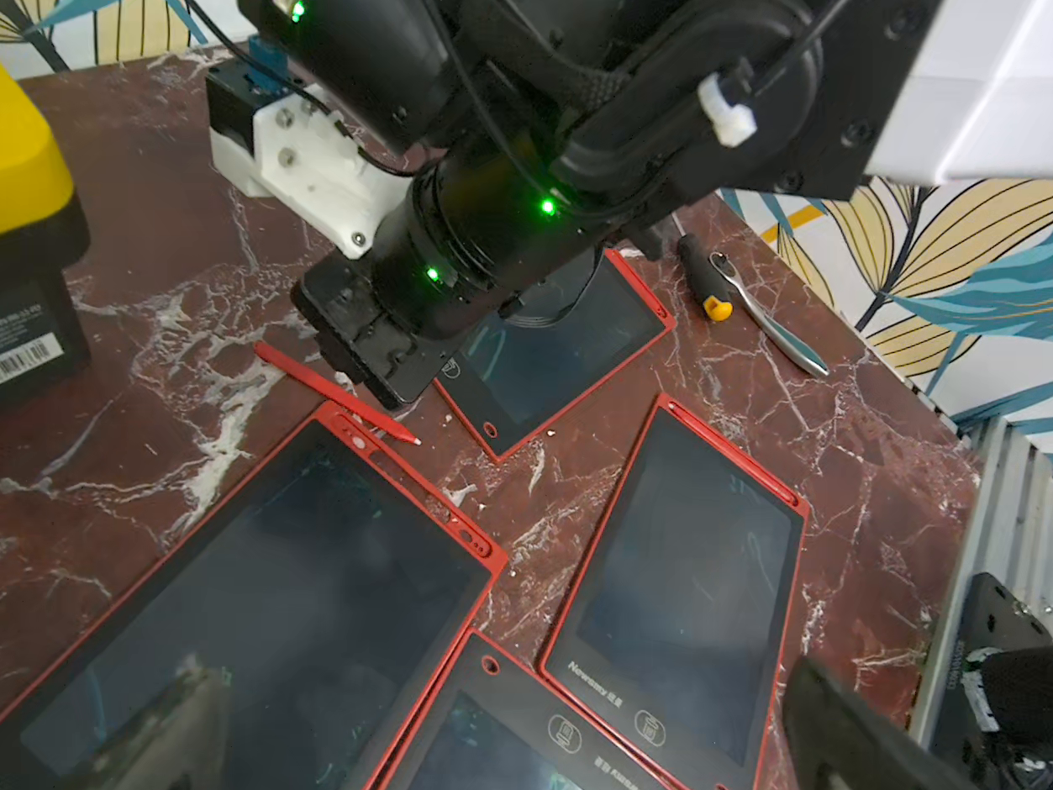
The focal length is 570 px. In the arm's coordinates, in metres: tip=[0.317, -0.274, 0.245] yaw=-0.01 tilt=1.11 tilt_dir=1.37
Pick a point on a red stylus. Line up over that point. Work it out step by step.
Red stylus: pixel (271, 355)
Going straight down, the gripper lands at: (333, 744)
Error right in the picture ≈ -0.070 m
Error up in the picture ≈ 0.191 m
Picture right, in the arm's axes = (cos(yaw), sin(yaw)) = (cos(-0.01), sin(-0.01)) = (1.000, -0.010)
Picture up, in the arm's axes = (-sin(yaw), cos(yaw)) = (0.010, 1.000)
Move = error right × picture right + error up × picture up = -0.070 × (1.000, -0.010) + 0.191 × (0.010, 1.000) = (-0.068, 0.192) m
New position = tip + move = (0.317, -0.274) + (-0.068, 0.192) = (0.249, -0.082) m
Length of the move = √((-0.068)² + 0.192²) = 0.204 m
Lined up already (within 0.02 m)? 0.204 ≥ 0.02, so no
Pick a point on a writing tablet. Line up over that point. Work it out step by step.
Writing tablet: pixel (518, 376)
Going straight down, the gripper lands at: (333, 744)
Error right in the picture ≈ 0.095 m
Error up in the picture ≈ 0.212 m
Picture right, in the arm's axes = (cos(yaw), sin(yaw)) = (cos(-0.01), sin(-0.01)) = (1.000, -0.010)
Picture up, in the arm's axes = (-sin(yaw), cos(yaw)) = (0.010, 1.000)
Move = error right × picture right + error up × picture up = 0.095 × (1.000, -0.010) + 0.212 × (0.010, 1.000) = (0.097, 0.211) m
New position = tip + move = (0.317, -0.274) + (0.097, 0.211) = (0.414, -0.063) m
Length of the move = √(0.097² + 0.211²) = 0.232 m
Lined up already (within 0.02 m)? 0.232 ≥ 0.02, so no
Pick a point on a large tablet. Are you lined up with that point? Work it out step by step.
Large tablet: pixel (669, 631)
Going straight down, the gripper lands at: (333, 744)
Error right in the picture ≈ 0.195 m
Error up in the picture ≈ 0.058 m
Picture right, in the arm's axes = (cos(yaw), sin(yaw)) = (cos(-0.01), sin(-0.01)) = (1.000, -0.010)
Picture up, in the arm's axes = (-sin(yaw), cos(yaw)) = (0.010, 1.000)
Move = error right × picture right + error up × picture up = 0.195 × (1.000, -0.010) + 0.058 × (0.010, 1.000) = (0.196, 0.056) m
New position = tip + move = (0.317, -0.274) + (0.196, 0.056) = (0.513, -0.218) m
Length of the move = √(0.196² + 0.056²) = 0.204 m
Lined up (within 0.02 m)? 0.204 ≥ 0.02, so no
